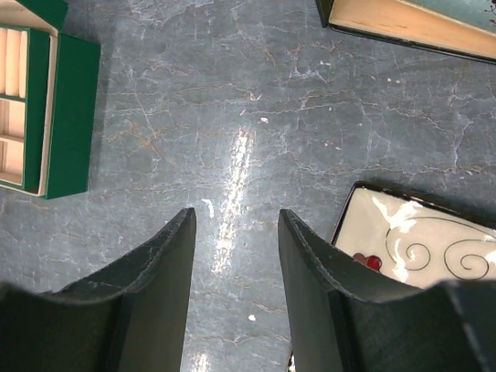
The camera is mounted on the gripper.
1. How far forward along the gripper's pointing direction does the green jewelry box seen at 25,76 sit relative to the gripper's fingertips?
roughly 0.204 m
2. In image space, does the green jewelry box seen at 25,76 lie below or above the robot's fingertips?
above
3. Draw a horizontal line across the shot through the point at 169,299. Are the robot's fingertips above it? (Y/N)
Y
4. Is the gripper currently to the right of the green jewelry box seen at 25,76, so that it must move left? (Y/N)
Y
